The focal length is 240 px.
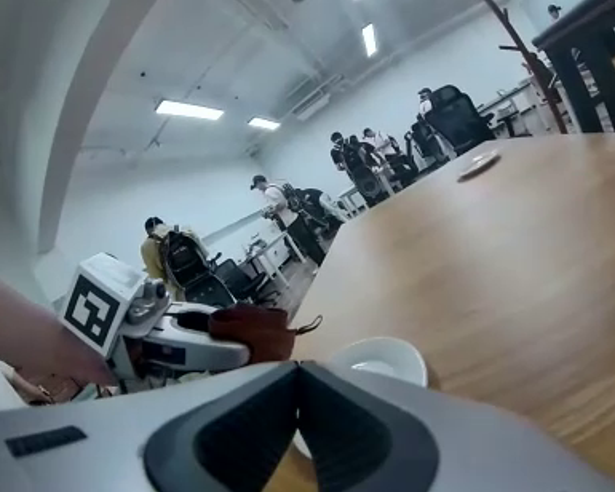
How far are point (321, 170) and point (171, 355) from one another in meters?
4.894

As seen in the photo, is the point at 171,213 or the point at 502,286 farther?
the point at 171,213

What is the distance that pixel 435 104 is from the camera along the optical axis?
1676mm

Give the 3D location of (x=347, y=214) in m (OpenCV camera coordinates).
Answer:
(0.719, -0.560, 4.299)

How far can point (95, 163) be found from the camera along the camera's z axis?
244.4cm

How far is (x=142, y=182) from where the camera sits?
3.007 metres

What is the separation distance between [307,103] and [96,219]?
4.329 m

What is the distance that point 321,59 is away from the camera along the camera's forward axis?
3.908 metres

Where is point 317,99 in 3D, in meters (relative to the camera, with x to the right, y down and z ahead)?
(0.220, -3.016, 4.563)

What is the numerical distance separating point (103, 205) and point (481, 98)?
20.410 ft

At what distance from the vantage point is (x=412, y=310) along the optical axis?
0.291 metres

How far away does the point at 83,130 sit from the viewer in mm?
989

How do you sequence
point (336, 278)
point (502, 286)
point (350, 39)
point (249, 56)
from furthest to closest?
1. point (350, 39)
2. point (249, 56)
3. point (336, 278)
4. point (502, 286)

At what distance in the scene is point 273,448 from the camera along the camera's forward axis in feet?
0.267

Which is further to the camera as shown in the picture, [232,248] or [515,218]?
[232,248]

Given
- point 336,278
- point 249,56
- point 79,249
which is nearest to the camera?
point 336,278

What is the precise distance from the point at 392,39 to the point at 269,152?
11.153ft

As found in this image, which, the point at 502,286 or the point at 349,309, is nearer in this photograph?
the point at 502,286

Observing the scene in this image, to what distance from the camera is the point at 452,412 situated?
6.2 cm

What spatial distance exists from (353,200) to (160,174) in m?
3.238

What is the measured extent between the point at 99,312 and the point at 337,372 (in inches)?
8.36

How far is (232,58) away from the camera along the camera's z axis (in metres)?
2.684

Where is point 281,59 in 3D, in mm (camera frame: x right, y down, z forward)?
(-378, -2976, 3301)
